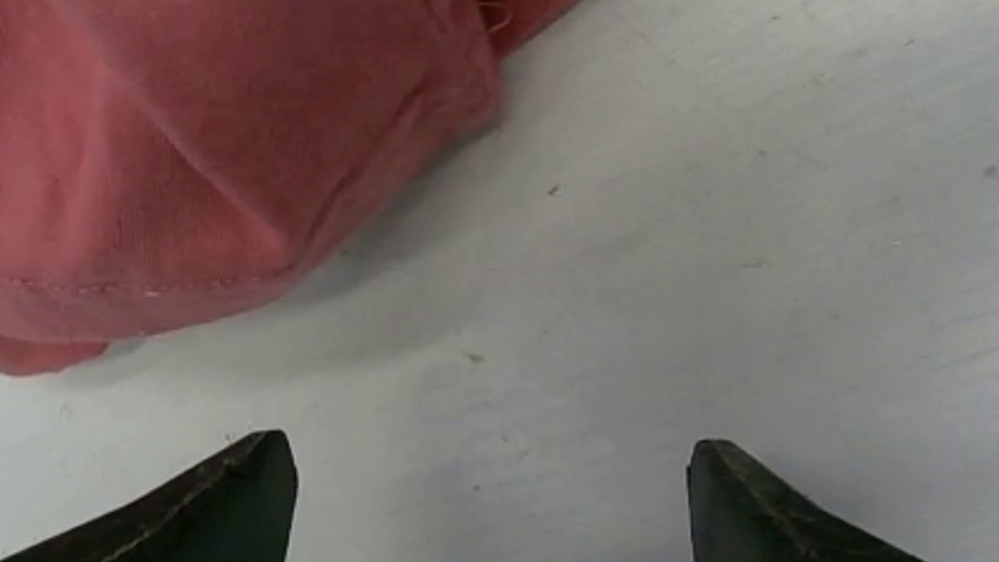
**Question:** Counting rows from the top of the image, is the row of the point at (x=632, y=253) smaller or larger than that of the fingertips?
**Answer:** The row number is smaller for the point at (x=632, y=253).

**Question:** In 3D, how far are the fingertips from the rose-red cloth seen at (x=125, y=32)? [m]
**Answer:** The straight-line distance between the gripper tips and the rose-red cloth is 0.079 m.

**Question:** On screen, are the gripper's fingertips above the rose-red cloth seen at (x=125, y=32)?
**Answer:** No.

